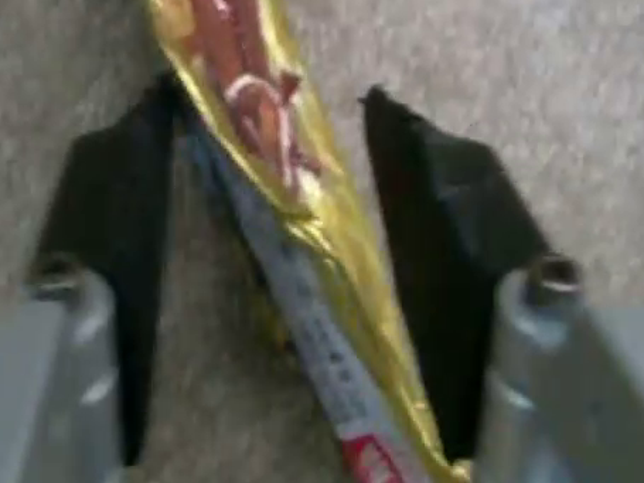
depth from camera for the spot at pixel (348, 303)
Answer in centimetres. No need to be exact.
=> 13 cm
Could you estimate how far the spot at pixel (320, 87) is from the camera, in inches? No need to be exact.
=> 7 in
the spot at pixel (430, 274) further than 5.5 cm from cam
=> yes
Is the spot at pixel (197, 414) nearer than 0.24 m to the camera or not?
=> yes
